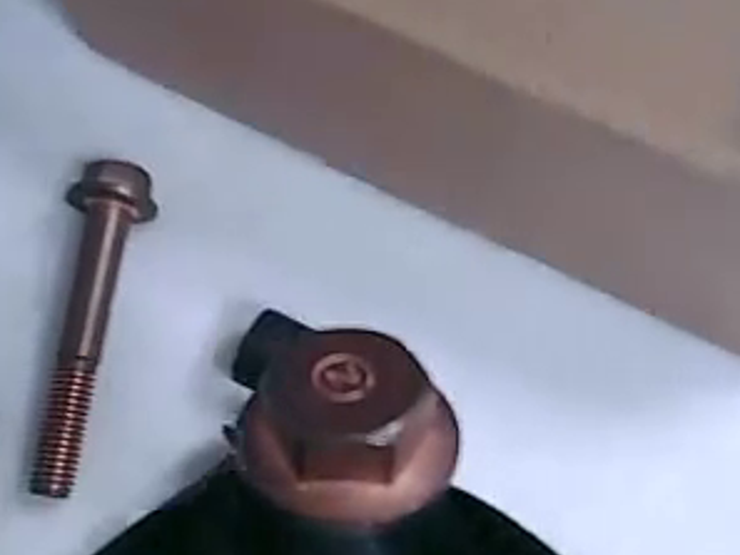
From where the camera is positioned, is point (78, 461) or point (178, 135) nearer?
point (78, 461)

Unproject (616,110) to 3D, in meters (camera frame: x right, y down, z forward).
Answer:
(0.044, -0.030, 0.201)

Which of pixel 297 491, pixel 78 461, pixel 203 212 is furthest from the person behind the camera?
pixel 203 212

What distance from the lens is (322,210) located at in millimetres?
263

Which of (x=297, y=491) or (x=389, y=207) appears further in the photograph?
(x=389, y=207)

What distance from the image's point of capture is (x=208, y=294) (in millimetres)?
254

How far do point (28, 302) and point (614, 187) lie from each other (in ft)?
0.425

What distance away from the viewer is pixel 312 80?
23.5 centimetres

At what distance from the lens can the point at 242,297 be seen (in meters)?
0.254

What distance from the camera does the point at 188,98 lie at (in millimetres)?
273

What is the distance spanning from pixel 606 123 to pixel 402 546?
4.31 inches

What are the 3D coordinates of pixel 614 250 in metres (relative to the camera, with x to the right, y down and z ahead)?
(0.052, -0.006, 0.238)

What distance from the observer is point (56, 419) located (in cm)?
23.3

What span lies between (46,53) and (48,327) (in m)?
0.070

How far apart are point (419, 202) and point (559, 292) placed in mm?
38

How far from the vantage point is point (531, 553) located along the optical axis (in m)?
0.117

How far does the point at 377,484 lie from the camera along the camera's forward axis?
10.7 centimetres

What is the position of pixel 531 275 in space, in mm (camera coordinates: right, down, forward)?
(37, -1, 259)

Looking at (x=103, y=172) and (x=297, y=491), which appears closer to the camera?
(x=297, y=491)

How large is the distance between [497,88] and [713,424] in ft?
0.313

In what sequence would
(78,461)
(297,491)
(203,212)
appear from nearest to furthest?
(297,491)
(78,461)
(203,212)

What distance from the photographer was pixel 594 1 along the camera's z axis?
0.940 feet

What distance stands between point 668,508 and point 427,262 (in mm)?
77
